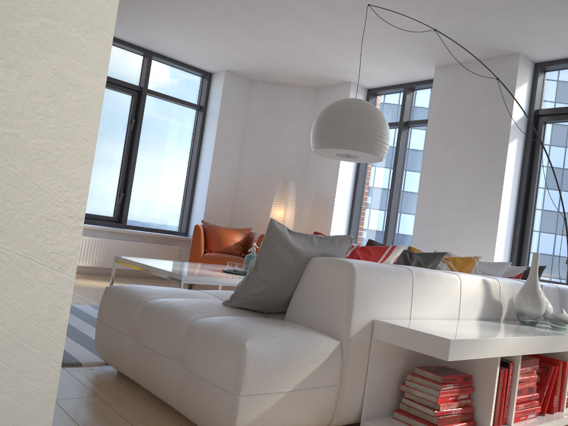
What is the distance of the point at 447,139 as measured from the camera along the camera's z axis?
5923 mm

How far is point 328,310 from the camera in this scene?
2.21 m

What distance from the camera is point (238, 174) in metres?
7.66

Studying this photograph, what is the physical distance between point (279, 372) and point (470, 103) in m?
4.74

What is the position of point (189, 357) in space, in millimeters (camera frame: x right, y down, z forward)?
(-359, 552, 2010)

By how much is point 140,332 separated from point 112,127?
16.8ft

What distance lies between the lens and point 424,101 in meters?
6.80

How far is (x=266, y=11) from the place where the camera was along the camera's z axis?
5.30m

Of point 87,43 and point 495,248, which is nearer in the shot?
point 87,43

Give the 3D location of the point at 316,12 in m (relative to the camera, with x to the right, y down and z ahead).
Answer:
(0.32, -1.95, 5.17)

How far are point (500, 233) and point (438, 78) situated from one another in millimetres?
1957

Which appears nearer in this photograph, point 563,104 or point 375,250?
point 375,250

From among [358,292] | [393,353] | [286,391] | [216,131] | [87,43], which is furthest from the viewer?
[216,131]

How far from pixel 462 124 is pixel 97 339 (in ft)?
15.0

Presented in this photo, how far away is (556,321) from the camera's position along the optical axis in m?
2.83

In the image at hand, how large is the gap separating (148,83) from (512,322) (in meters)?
5.66

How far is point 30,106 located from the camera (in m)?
0.30

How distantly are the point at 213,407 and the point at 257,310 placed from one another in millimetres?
637

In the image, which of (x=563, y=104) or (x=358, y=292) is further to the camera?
(x=563, y=104)

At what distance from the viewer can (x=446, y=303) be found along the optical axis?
2.58 m

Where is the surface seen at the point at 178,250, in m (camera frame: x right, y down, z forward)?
(-1.43, 0.51, 7.16)

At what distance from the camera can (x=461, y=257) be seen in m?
3.21

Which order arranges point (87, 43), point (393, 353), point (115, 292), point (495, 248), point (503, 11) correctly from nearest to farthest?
1. point (87, 43)
2. point (393, 353)
3. point (115, 292)
4. point (503, 11)
5. point (495, 248)
